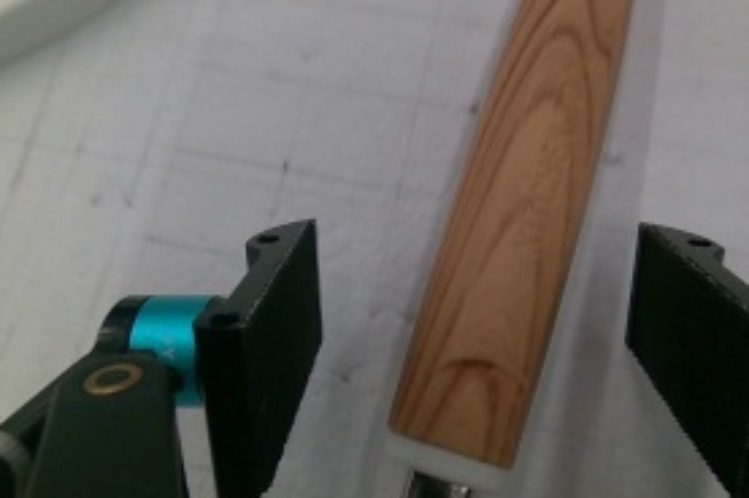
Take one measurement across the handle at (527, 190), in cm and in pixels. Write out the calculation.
Real size ≈ 2.2 cm
Endpoints: (462, 172), (585, 206)
Size in the image = sqrt((585 - 462)^2 + (206 - 172)^2) = 128 px
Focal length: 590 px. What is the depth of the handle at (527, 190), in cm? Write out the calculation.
Depth = focal length * real size / size in the image = 590 * 2.2 / 128 = 10.1 cm
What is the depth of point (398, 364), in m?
0.111
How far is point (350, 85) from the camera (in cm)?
12.5
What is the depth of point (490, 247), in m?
0.094
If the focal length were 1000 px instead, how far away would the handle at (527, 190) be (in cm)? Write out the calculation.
Depth = focal length * real size / size in the image = 1000 * 2.2 / 128 = 17.2 cm
